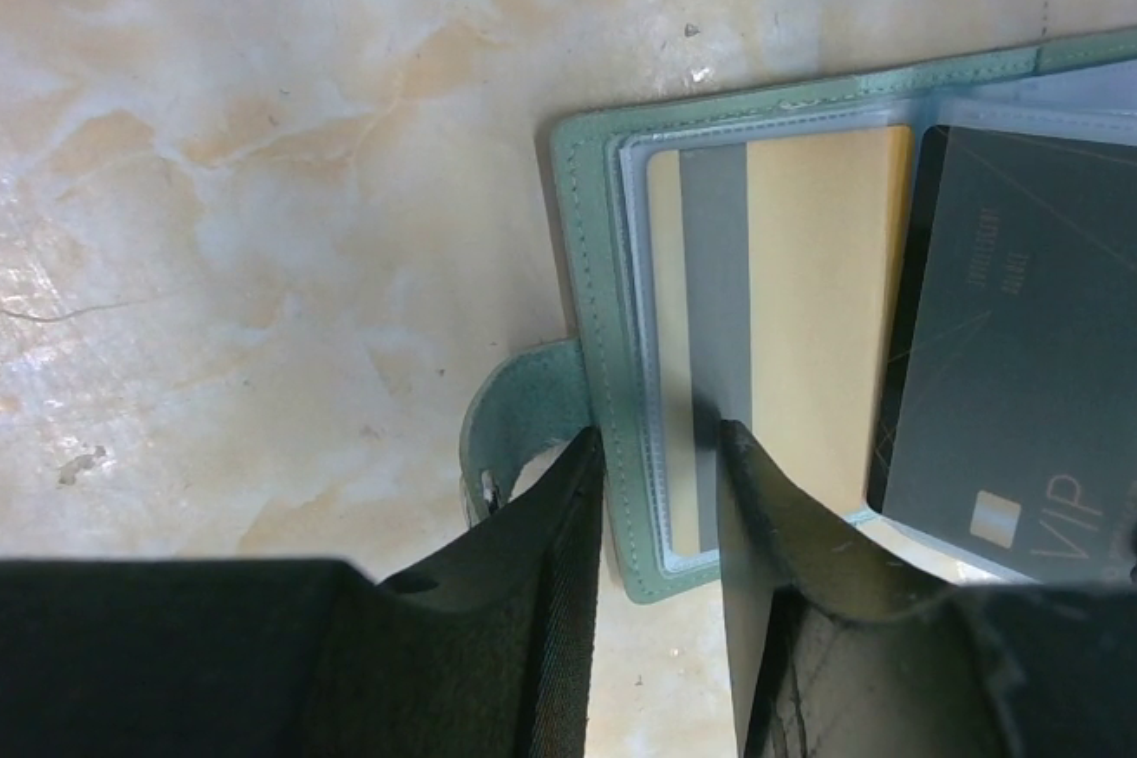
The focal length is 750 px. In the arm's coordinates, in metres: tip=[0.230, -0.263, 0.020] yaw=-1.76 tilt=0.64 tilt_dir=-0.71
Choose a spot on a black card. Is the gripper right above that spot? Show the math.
Black card: at (1077, 255)
Spot straight below the gripper: (660, 434)
Error right in the image: about 0.067 m
Error up in the image: about 0.038 m
Image right, in the arm's axes = (cos(yaw), sin(yaw)) = (cos(-1.76), sin(-1.76)) = (-0.188, -0.982)
Image up, in the arm's axes = (-sin(yaw), cos(yaw)) = (0.982, -0.188)
Move = error right * image right + error up * image up = 0.067 * (-0.188, -0.982) + 0.038 * (0.982, -0.188) = (0.025, -0.073) m
Target = tip + move = (0.230, -0.263) + (0.025, -0.073) = (0.255, -0.336) m
Length of the move = sqrt(0.025^2 + (-0.073)^2) = 0.077 m
Lined up (within 0.02 m)? 0.077 >= 0.02, so no
